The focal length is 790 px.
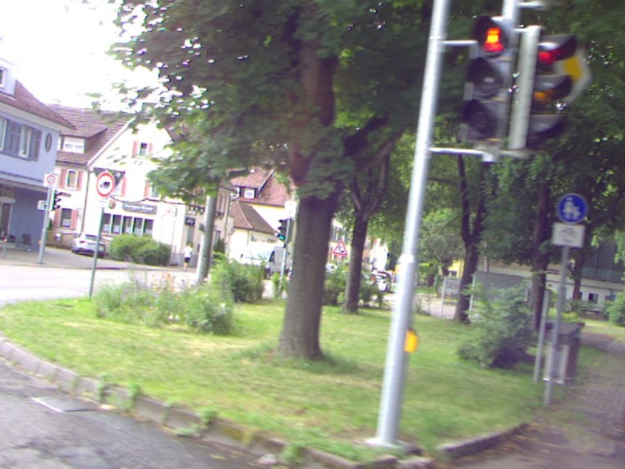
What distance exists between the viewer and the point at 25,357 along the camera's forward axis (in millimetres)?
9116

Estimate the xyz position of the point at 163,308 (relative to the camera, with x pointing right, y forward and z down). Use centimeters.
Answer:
(-295, 1594, 144)

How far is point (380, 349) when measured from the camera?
53.5 ft

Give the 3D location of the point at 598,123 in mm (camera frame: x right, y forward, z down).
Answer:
(6165, 16541, -2302)

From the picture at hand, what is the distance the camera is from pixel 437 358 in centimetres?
1532

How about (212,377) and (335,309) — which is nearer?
(212,377)

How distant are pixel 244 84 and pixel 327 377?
377 cm

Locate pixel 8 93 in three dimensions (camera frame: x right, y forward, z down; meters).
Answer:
(-15.38, 41.70, -6.87)

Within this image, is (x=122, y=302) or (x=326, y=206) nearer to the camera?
(x=326, y=206)

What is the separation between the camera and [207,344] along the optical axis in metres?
13.1

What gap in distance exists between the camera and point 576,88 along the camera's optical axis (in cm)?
613

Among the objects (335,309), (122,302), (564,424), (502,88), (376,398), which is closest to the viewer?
(502,88)

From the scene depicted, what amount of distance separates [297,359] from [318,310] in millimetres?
761

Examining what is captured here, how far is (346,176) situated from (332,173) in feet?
0.59

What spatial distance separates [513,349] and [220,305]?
20.3ft

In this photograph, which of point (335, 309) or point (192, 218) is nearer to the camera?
point (335, 309)

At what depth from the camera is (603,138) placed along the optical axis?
739 inches

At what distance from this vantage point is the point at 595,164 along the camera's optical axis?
20.1 meters

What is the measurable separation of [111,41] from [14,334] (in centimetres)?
407

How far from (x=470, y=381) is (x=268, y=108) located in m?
5.00

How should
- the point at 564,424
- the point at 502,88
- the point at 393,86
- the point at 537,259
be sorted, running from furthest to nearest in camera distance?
1. the point at 537,259
2. the point at 393,86
3. the point at 564,424
4. the point at 502,88

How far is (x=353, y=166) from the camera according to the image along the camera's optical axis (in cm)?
987

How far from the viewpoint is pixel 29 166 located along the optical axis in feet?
143
